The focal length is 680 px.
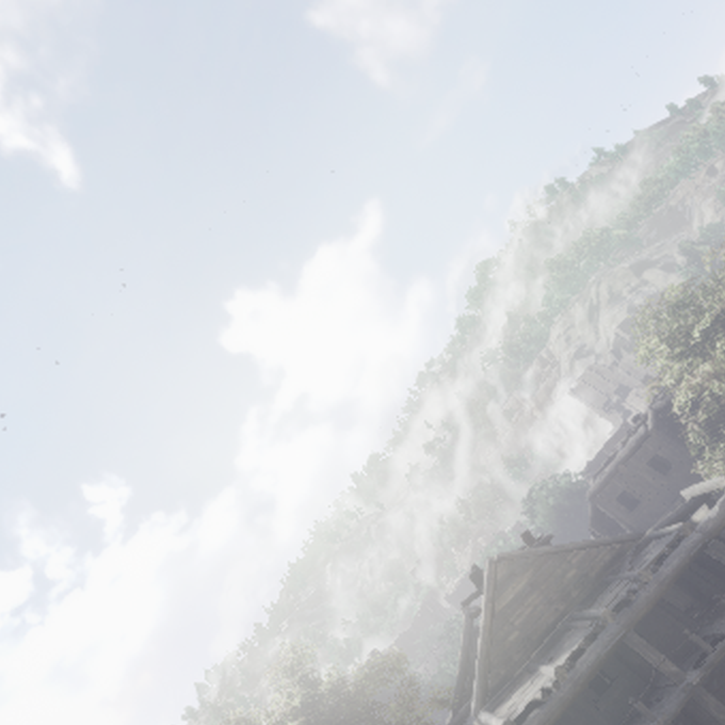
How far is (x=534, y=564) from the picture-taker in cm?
2423

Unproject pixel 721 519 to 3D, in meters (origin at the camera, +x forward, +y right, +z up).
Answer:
(22.49, 11.07, -5.08)

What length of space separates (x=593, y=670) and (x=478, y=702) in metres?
3.99

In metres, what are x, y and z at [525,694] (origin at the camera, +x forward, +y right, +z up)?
(20.60, 4.82, -10.15)

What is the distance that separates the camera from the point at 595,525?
36629 mm

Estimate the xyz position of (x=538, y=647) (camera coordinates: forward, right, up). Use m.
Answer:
(22.87, 5.73, -9.62)

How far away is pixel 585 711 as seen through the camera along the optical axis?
70.4ft

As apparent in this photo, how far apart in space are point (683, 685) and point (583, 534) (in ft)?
192

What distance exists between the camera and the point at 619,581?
74.3 feet

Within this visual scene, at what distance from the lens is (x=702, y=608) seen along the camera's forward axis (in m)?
25.2

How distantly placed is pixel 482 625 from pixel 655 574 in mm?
5634

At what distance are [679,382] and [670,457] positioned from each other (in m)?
5.23

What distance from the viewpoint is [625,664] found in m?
22.0

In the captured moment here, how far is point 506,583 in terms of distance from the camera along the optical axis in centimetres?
2392

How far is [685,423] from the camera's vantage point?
1328 inches

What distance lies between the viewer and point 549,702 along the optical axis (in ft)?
65.0
